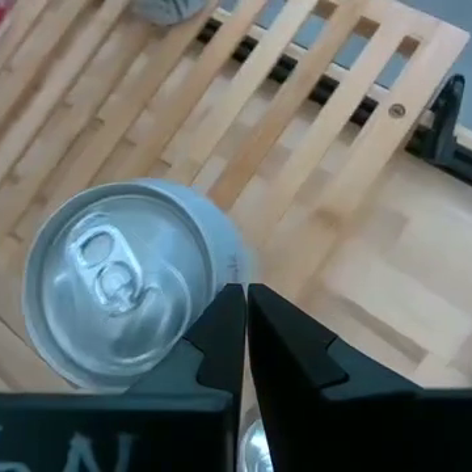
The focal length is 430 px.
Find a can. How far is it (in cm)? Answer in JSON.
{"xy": [137, 256], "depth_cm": 11.5}
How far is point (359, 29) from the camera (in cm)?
23.8
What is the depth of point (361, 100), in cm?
23.0
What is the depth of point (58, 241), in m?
0.122
